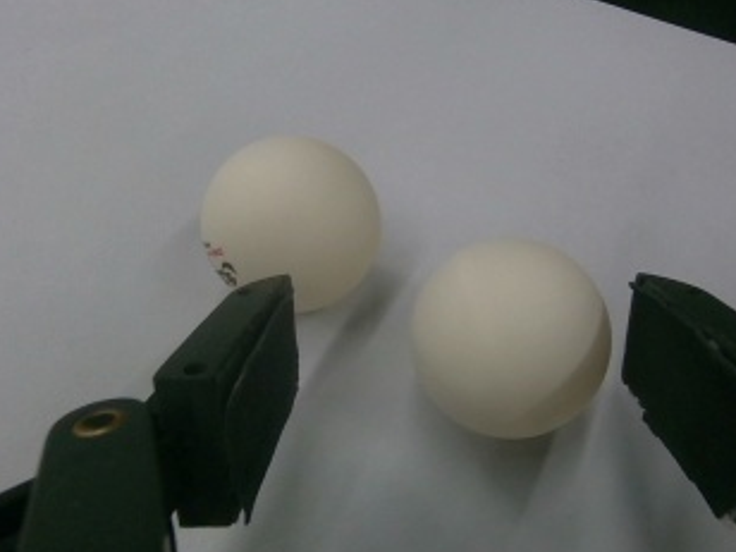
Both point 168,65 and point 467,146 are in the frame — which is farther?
point 168,65

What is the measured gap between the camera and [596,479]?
0.11m

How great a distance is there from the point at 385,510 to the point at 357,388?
0.089 feet

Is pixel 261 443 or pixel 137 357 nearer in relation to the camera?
pixel 261 443

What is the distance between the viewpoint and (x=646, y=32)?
0.23 meters

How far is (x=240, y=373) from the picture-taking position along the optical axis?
69 mm

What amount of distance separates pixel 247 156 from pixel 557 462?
3.67 inches

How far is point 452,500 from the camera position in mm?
104

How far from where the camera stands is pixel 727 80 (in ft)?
0.67

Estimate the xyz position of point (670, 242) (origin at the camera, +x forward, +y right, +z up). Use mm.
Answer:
(149, 91, 10)

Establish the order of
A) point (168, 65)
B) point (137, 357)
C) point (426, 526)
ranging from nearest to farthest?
1. point (426, 526)
2. point (137, 357)
3. point (168, 65)

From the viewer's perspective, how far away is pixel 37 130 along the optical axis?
6.68 inches

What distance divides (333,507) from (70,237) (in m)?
0.10

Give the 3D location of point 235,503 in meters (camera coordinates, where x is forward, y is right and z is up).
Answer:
(0.063, -0.016, -0.027)

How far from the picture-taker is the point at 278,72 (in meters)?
0.20

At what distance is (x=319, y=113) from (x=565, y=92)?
0.314 ft

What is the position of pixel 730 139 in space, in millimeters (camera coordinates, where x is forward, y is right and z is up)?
(181, 134, 50)

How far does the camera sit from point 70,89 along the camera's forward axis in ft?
0.60

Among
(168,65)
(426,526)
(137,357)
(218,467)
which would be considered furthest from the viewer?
(168,65)

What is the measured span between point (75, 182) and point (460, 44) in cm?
15.3

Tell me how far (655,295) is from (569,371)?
0.067ft

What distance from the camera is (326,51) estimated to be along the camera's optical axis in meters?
0.21

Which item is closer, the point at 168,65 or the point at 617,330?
the point at 617,330
